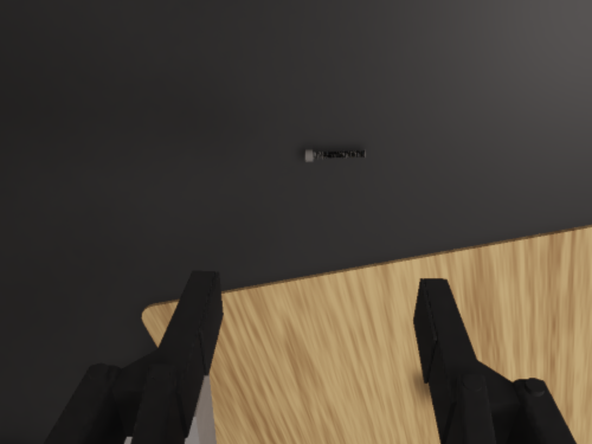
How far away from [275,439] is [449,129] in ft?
0.860

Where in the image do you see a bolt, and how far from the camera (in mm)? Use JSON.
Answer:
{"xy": [343, 154], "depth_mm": 264}

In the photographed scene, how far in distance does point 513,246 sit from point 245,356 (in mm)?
179

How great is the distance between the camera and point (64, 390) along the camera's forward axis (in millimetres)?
375

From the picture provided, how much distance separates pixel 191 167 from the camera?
10.89 inches

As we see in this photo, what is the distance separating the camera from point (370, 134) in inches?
10.31

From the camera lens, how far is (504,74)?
0.797 ft

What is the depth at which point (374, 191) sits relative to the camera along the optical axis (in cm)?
27.9

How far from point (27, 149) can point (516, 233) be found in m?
0.260

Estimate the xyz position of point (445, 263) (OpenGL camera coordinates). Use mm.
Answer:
(85, -24, -298)

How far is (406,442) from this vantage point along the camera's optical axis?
1.271 ft

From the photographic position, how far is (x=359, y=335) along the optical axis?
331mm

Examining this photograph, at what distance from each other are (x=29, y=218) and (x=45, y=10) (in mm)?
114

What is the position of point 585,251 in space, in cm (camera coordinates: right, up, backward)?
(16.1, -1.6, -29.0)

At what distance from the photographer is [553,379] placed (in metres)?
0.345
